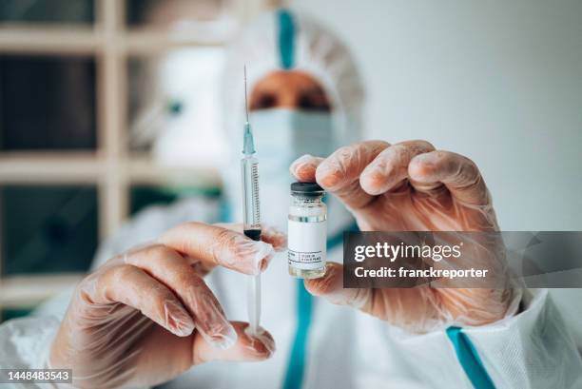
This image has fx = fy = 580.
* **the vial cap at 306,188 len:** 15 millimetres
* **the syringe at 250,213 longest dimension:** 134 millimetres
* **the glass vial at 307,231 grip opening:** 19 millimetres
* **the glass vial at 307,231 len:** 46 millimetres
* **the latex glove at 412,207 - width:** 106 millimetres
